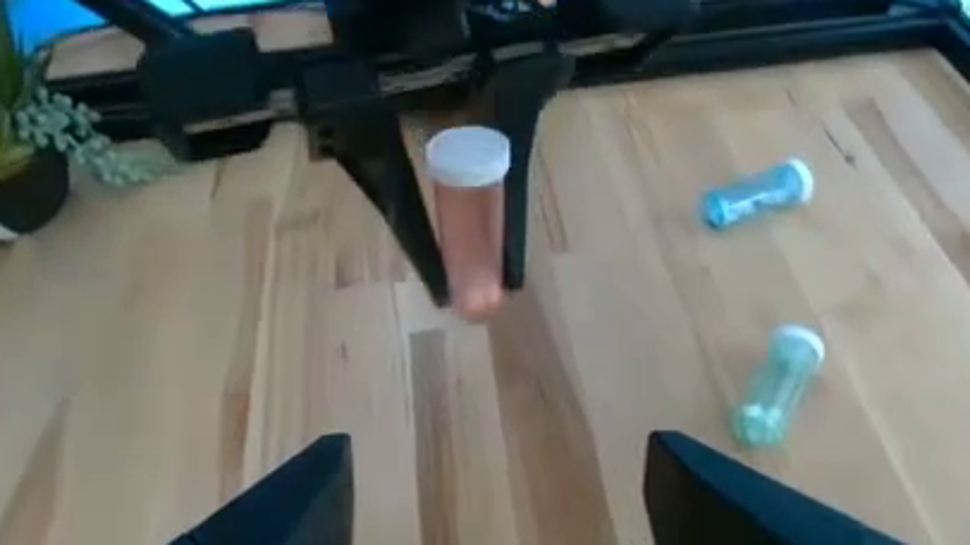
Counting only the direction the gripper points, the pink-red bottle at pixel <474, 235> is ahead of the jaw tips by 15.8 cm.
